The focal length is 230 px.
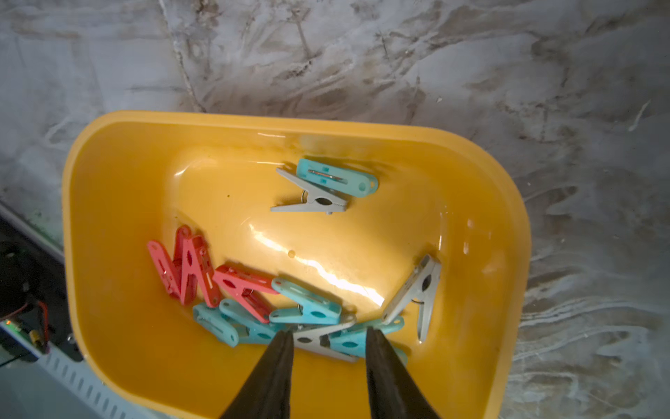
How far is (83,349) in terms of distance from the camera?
14.8 centimetres

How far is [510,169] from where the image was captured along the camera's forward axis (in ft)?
0.499

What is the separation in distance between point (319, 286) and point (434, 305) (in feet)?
0.274

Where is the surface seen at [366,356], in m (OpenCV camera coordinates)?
(0.015, 0.056, 0.095)

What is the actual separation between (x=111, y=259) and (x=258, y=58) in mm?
167

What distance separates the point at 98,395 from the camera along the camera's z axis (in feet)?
0.793

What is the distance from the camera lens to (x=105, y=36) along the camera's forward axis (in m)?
0.195

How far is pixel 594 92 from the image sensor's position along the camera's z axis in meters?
0.139

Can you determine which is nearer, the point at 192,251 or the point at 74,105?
the point at 192,251

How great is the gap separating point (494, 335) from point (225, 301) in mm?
180

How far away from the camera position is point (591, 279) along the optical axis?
15.1 cm

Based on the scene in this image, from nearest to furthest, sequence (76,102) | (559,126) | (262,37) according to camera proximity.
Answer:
(559,126) < (262,37) < (76,102)

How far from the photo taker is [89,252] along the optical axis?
0.486 feet

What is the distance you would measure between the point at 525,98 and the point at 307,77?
0.141 m

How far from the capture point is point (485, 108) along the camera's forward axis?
0.151 metres

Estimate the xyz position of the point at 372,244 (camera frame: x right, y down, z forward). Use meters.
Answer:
(0.031, 0.025, 0.173)

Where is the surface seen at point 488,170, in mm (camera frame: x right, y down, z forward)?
(64, -14, 95)

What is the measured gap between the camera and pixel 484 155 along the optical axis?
0.095m

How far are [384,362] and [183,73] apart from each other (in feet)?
0.742

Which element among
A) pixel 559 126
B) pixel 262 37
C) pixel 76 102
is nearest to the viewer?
pixel 559 126

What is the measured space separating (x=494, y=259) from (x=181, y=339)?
225 mm

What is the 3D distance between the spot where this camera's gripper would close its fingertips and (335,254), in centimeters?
8.5

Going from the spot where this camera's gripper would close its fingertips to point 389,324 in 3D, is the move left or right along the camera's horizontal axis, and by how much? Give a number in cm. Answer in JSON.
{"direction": "right", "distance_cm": 4.2}

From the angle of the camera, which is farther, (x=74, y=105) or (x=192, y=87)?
(x=74, y=105)

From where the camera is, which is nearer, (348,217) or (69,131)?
(348,217)

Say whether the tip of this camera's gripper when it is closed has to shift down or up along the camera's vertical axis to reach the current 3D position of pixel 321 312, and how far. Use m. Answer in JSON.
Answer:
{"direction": "down", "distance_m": 0.020}

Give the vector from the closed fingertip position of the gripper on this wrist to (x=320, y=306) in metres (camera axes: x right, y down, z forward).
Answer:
(-0.008, 0.016, 0.078)
